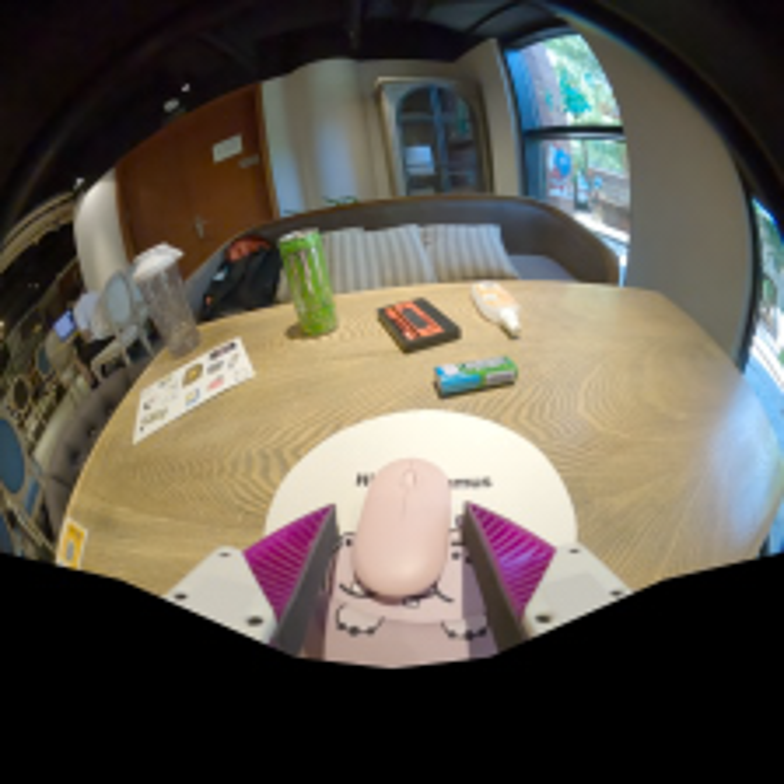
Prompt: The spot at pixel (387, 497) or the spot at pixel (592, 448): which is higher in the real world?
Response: the spot at pixel (387, 497)

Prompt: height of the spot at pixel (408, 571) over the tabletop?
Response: 2.9 centimeters

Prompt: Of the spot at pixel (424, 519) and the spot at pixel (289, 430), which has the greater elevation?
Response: the spot at pixel (424, 519)

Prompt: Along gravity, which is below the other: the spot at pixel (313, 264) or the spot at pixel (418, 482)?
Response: the spot at pixel (418, 482)

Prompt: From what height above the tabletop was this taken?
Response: 20.2 centimeters

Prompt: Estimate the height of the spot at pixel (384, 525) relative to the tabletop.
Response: 2.9 centimeters

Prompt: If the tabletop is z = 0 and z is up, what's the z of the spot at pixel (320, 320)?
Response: 2.5 centimeters

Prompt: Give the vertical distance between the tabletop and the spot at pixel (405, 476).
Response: 2.6 centimeters

